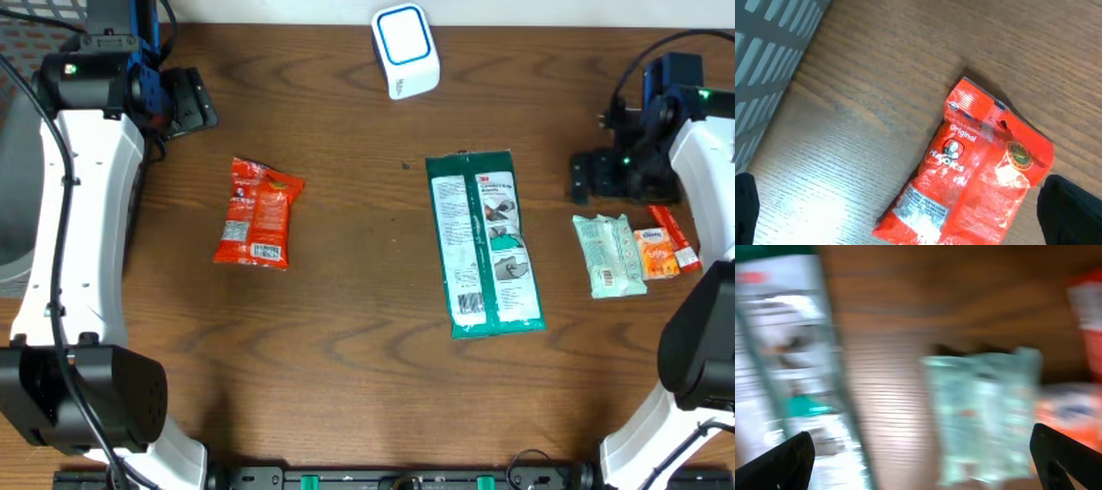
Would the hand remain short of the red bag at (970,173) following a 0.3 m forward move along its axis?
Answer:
No.
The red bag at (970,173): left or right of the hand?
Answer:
It's right for the red bag at (970,173).
